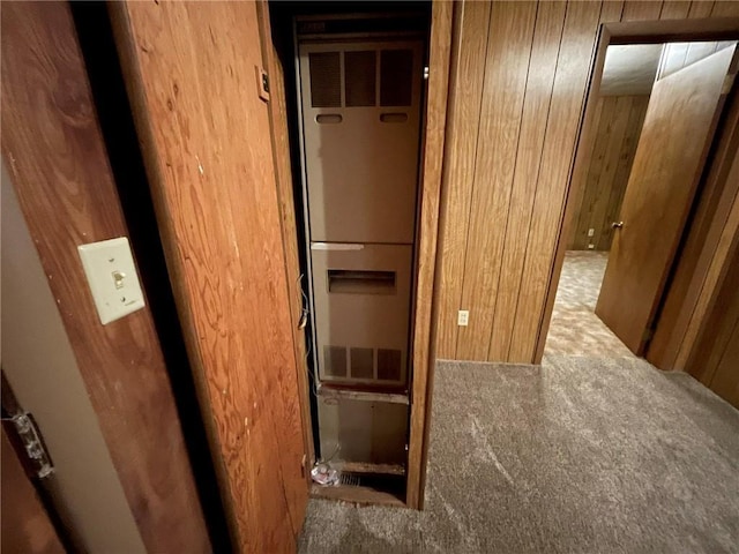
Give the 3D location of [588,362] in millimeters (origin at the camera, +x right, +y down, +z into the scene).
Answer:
(1652, 649, 2199)

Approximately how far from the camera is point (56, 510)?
1.49 ft

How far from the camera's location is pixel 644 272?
217cm

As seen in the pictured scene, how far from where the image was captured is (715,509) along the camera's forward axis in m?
1.25

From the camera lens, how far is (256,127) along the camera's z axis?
0.72 m

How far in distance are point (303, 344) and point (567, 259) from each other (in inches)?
202

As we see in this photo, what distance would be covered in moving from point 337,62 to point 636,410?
243 centimetres

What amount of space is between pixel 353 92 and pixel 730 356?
8.72 ft

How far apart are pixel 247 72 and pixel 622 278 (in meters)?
3.02

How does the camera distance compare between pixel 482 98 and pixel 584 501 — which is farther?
pixel 482 98

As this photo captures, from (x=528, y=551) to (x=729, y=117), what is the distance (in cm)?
250

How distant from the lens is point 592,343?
246 cm

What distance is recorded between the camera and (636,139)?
4668mm

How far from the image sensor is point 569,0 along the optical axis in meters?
1.52

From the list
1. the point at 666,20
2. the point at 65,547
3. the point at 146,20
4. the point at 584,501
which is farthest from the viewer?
the point at 666,20

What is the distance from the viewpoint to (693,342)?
202 centimetres

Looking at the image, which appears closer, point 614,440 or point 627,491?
point 627,491

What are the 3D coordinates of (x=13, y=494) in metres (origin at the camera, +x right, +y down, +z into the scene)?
(-0.49, 0.30, 0.40)

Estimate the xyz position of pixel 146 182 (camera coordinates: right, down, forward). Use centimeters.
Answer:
(-37, -16, 48)

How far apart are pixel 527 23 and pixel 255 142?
5.72 feet

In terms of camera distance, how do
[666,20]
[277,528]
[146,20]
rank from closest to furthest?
[146,20], [277,528], [666,20]

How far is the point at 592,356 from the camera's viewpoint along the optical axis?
2.28 meters

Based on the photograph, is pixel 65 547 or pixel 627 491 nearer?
pixel 65 547
